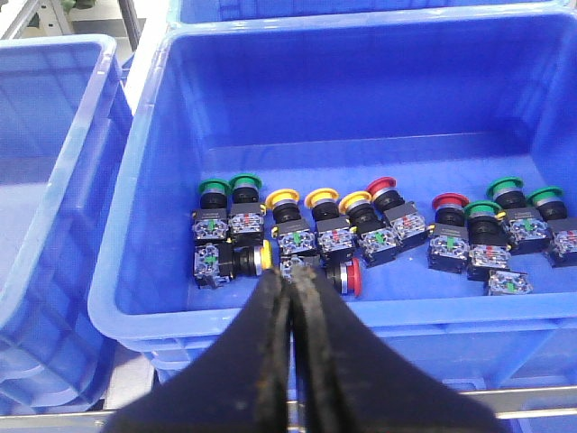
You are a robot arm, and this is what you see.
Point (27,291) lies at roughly twenty-eight centimetres from the camera.
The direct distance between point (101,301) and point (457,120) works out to forty-six centimetres.
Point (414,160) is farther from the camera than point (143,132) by nineteen centimetres.
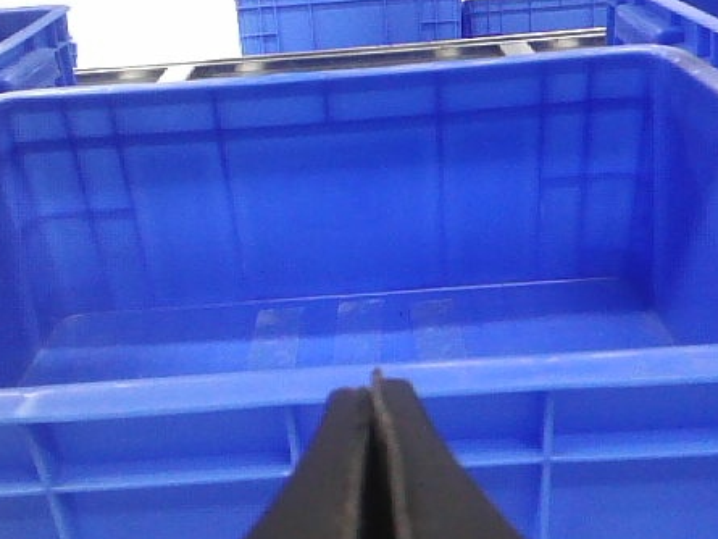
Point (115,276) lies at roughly fifty-four centimetres from the camera.
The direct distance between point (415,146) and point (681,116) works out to sixteen centimetres.
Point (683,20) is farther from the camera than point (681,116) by thirteen centimetres.
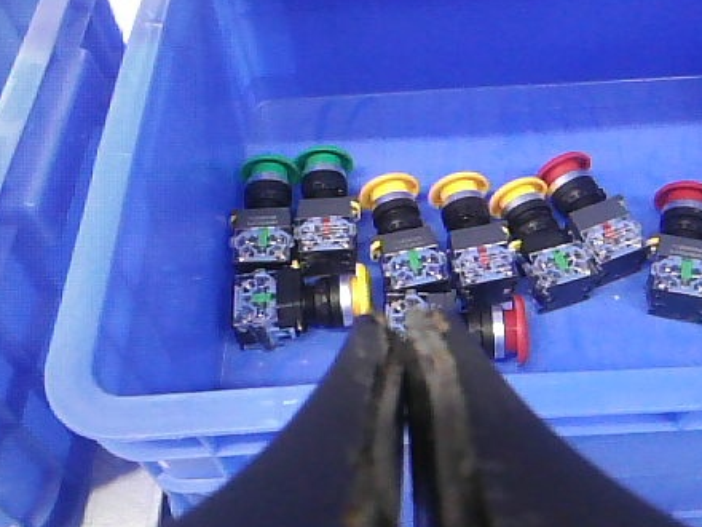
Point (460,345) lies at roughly eleven centimetres from the camera.
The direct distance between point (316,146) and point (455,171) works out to ten centimetres.
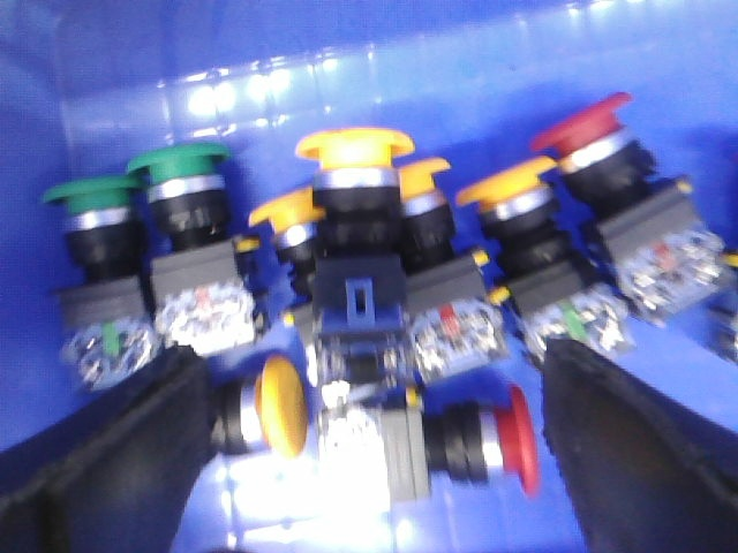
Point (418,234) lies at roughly twenty-one centimetres from the camera.
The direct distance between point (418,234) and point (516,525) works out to twelve centimetres.
